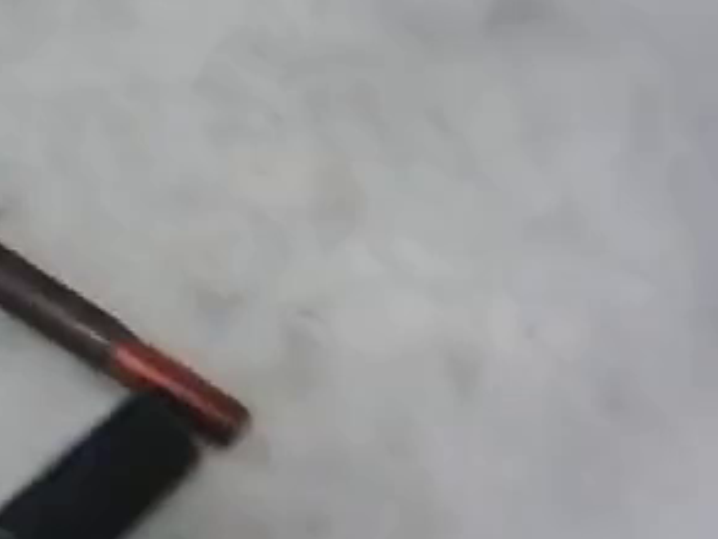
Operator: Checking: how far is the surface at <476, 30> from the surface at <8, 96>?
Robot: 11.8 centimetres
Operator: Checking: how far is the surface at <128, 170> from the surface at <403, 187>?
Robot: 6.2 centimetres
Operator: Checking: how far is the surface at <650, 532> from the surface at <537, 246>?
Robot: 7.1 centimetres
